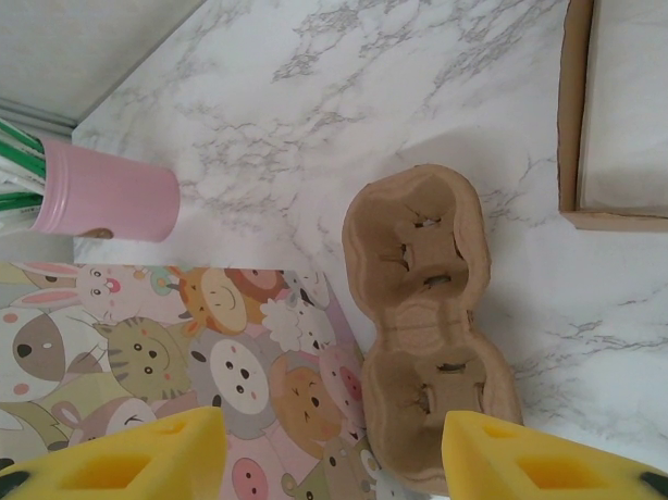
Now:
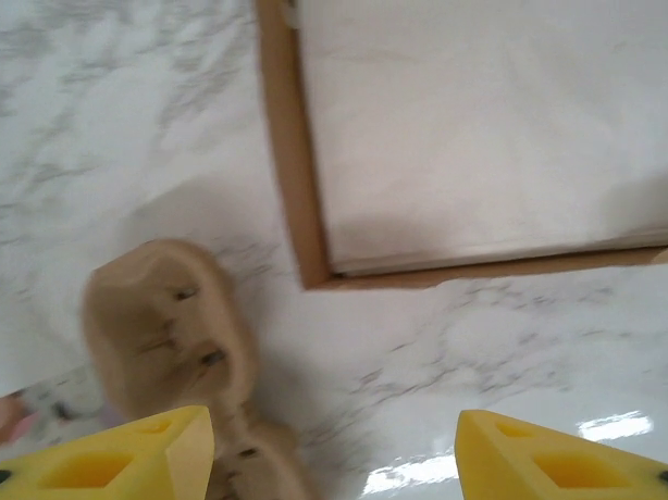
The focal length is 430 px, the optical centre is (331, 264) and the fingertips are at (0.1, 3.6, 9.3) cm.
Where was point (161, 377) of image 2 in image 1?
[390, 286]
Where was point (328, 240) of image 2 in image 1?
[580, 184]
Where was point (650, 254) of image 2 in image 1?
out of view
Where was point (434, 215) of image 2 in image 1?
out of view
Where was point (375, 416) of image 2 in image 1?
[584, 365]
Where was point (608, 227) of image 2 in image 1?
out of view
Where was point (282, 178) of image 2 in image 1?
[560, 121]
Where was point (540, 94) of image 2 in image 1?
out of view
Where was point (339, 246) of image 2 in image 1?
[591, 192]
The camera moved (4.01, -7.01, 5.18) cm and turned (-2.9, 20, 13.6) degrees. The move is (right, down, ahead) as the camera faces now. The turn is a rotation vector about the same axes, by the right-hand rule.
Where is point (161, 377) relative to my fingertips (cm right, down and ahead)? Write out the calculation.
Match in image 1: (390, 286)
Lens distortion: small
With the camera's turn undone = (390, 286) rotated by (2.9, -20, -13.6) degrees = (241, 268)
Shift in y = 268 - 377 = -109 px
Pixels from centre = 268 - 264 = 4 px
Depth = (focal length * move down - pixels from centre * move ahead) / shift = (430 * (-7.01) - 4 * 5.18) / (-109) = (-3014.3 - 20.72) / (-109) = -3035.02 / (-109) = 27.8 cm
Right of the camera = (x - centre x) * depth / focal length = (161 - 331) * 27.8 / 430 = -11.0 cm
Down from the camera = (y - centre y) * depth / focal length = (377 - 264) * 27.8 / 430 = 7.3 cm
Offset = (right, down, depth) - fingertips = (-11.0, 7.3, 27.8) - (0.1, 3.6, 9.3) = (-11.1, 3.7, 18.5) cm
Between the fingers? no
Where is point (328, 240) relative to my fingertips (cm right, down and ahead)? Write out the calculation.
Match in image 1: (580, 184)
Lens distortion: small
With the camera's turn undone = (580, 184) rotated by (2.9, -20, -13.6) degrees = (386, 138)
Shift in y = 138 - 240 = -102 px
Pixels from centre = 138 - 264 = -126 px
Depth = (focal length * move down - pixels from centre * move ahead) / shift = (430 * (-7.01) - (-126) * 5.18) / (-102) = (-3014.3 - (-652.68)) / (-102) = -2361.62 / (-102) = 23.2 cm
Right of the camera = (x - centre x) * depth / focal length = (328 - 331) * 23.2 / 430 = -0.2 cm
Down from the camera = (y - centre y) * depth / focal length = (240 - 264) * 23.2 / 430 = -1.3 cm
Offset = (right, down, depth) - fingertips = (-0.2, -1.3, 23.2) - (0.1, 3.6, 9.3) = (-0.3, -4.9, 13.9) cm
Between the fingers? no
